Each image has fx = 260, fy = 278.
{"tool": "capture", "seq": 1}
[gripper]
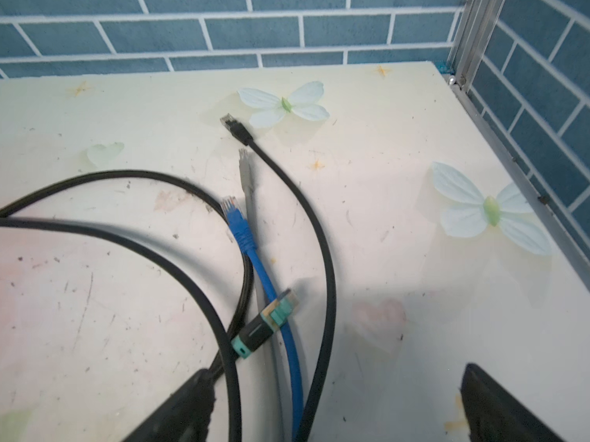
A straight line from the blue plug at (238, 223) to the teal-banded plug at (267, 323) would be 7.4 centimeters long.
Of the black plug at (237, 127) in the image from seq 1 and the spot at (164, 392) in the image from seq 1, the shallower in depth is the spot at (164, 392) in the image from seq 1.
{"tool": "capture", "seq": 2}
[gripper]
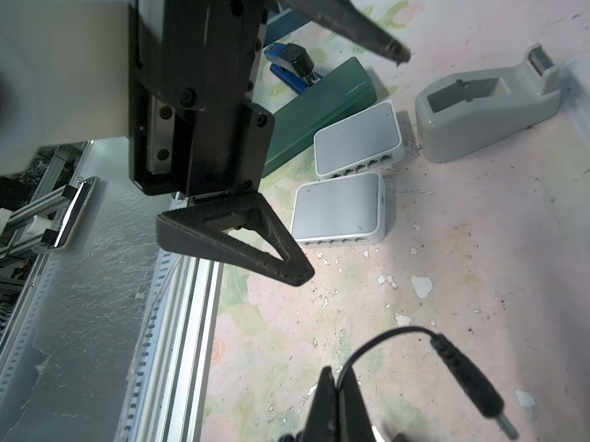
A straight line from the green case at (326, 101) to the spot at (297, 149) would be 6.9 centimeters long.
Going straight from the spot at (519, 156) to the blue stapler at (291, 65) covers 30.0 centimeters.
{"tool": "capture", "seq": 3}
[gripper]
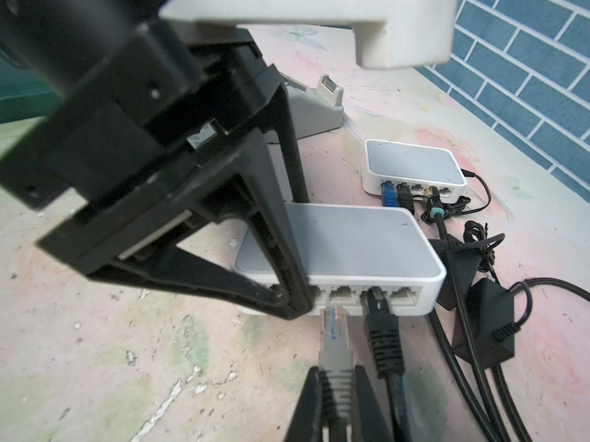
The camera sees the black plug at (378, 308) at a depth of 11.2 centimeters.
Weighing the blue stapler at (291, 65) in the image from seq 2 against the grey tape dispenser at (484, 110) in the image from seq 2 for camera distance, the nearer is the grey tape dispenser.
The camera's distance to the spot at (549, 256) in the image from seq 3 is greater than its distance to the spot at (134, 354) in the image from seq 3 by 9.7 centimeters.
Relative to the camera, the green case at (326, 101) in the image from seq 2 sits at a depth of 35.0 centimeters.
